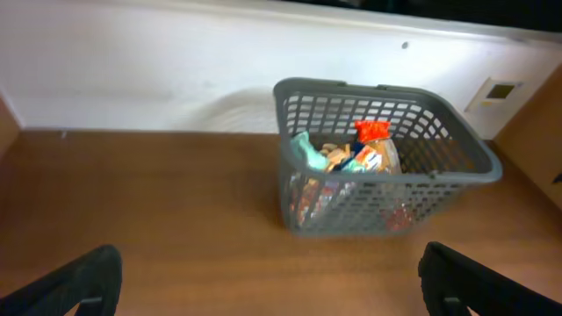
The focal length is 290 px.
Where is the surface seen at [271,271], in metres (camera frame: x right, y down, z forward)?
(-0.021, 0.244, 0.615)

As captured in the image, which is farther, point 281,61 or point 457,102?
point 457,102

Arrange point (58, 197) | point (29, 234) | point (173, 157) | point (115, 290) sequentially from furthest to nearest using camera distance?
1. point (173, 157)
2. point (58, 197)
3. point (29, 234)
4. point (115, 290)

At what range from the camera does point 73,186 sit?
2.247 ft

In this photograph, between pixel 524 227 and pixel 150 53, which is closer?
pixel 150 53

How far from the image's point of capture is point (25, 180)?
67.6 centimetres

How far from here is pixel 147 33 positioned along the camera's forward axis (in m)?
0.662

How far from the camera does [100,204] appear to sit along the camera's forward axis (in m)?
0.663

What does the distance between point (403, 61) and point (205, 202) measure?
0.672 metres

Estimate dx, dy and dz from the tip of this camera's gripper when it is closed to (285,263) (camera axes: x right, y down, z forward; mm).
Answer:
(10, 199, 537)

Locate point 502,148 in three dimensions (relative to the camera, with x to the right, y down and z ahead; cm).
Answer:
(85.0, -3.8, 108.5)

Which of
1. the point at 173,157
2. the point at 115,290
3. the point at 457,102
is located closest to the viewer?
the point at 115,290

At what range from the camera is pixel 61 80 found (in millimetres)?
706

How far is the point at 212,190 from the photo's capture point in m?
0.739

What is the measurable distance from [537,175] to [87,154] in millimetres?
1424

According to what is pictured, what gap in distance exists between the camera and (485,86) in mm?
909

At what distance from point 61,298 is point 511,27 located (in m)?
1.129

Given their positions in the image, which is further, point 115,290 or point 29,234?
point 29,234

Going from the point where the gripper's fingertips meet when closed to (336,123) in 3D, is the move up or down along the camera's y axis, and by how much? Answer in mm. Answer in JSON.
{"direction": "up", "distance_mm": 126}

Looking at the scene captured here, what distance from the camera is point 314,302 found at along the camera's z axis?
0.584 meters

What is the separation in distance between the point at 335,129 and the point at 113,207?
57.5 centimetres

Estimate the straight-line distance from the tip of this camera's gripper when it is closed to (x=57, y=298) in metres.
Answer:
0.059

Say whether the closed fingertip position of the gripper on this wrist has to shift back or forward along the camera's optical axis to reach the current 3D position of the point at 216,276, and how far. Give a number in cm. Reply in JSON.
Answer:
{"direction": "forward", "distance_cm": 49.6}

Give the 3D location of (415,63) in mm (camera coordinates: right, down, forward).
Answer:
(389, -277, 824)

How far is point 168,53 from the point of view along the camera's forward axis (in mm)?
700

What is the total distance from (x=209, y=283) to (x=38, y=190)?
0.469 metres

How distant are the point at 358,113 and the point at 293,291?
45.1 cm
